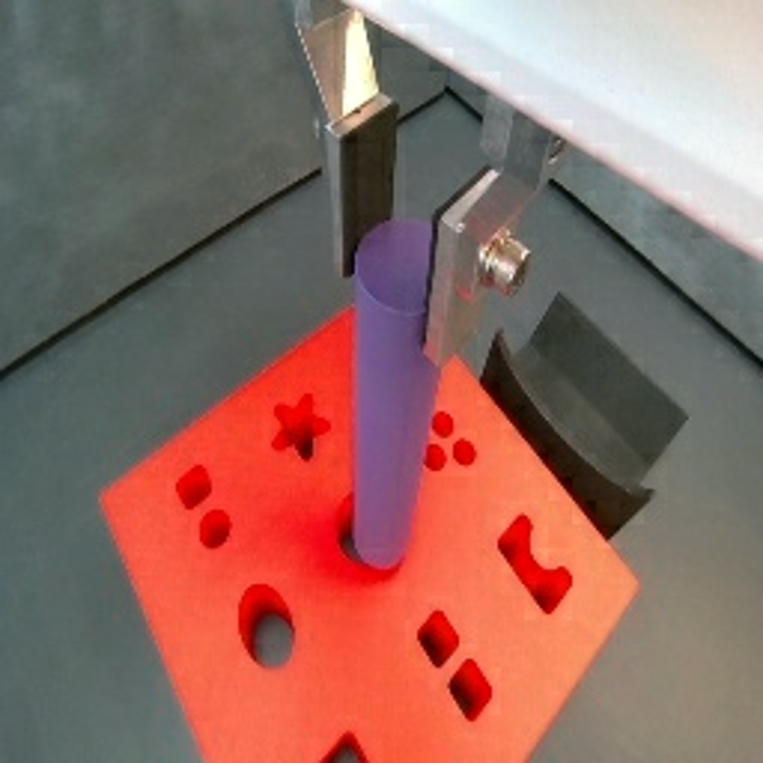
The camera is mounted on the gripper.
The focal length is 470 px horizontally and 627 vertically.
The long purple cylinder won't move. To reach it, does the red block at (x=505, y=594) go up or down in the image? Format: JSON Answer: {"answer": "up"}
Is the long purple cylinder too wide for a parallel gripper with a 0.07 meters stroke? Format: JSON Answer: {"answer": false}
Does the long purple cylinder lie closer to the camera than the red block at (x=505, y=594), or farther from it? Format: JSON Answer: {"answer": "closer"}
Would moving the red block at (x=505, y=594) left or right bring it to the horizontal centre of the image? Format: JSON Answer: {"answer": "left"}
